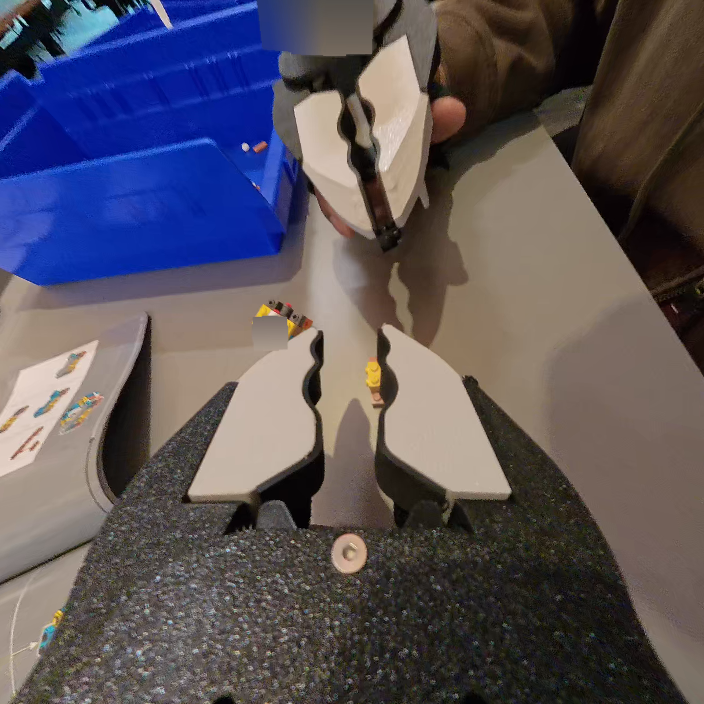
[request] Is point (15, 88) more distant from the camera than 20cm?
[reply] yep
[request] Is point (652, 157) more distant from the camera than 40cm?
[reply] nope
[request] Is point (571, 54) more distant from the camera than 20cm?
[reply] yep
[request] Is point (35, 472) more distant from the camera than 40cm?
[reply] nope
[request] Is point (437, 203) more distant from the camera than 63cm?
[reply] nope
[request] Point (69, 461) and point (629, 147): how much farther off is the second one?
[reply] around 4.6cm
